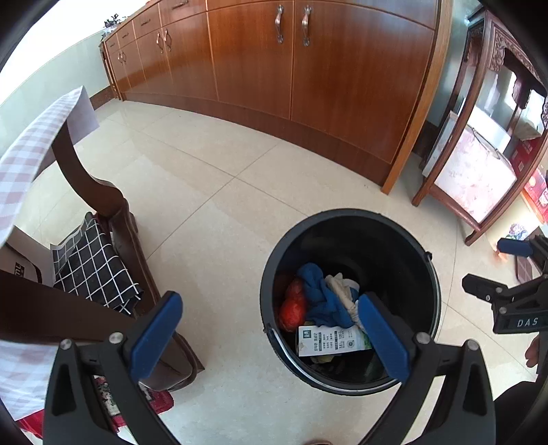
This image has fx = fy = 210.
<question>distance from the beige cloth at column 341, row 285 to the white carton at column 329, row 342? Roughly is fine.</question>
<answer>Somewhere around 10 centimetres.</answer>
<question>how about the blue cloth at column 319, row 290, is it farther than 80 centimetres from the camera
Answer yes or no.</question>
<answer>No.</answer>
<question>how far away is the checked cloth at column 89, row 261 from the black bin at column 347, row 219
Roughly is fine.</question>
<answer>Straight line: 56 centimetres.</answer>
<question>i need the depth for the black bin at column 347, row 219
Roughly is fine.</question>
<answer>28 centimetres.</answer>
